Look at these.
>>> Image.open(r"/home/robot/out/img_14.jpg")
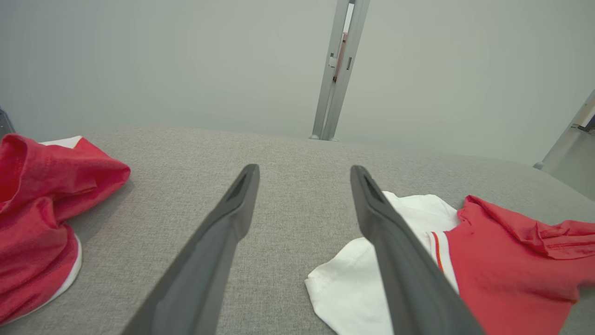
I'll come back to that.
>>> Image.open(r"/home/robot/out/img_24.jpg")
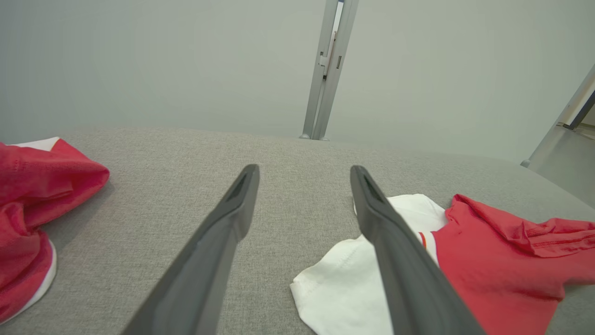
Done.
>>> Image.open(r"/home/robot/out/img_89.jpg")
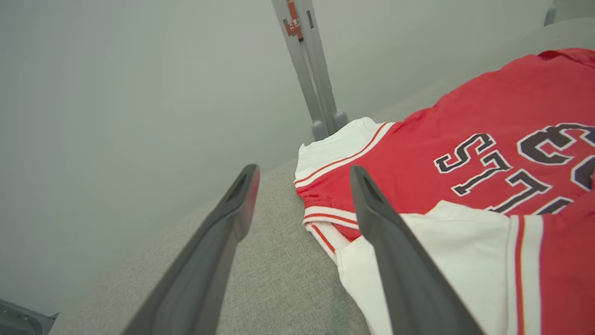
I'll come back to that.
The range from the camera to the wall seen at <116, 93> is 45.0 centimetres.
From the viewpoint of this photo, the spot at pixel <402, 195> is 22.3 centimetres away.
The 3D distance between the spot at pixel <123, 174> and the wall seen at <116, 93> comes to 19.7 centimetres.
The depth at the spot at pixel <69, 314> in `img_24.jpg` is 15.3 centimetres.
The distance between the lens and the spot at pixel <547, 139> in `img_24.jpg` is 91.2 centimetres.
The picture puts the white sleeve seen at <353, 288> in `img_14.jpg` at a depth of 19.6 centimetres.
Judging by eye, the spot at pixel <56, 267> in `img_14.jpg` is 16.8 centimetres from the camera.
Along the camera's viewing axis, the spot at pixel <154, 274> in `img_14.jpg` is 18.9 centimetres out.
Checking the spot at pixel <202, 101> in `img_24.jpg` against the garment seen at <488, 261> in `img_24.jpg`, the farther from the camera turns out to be the spot at pixel <202, 101> in `img_24.jpg`.
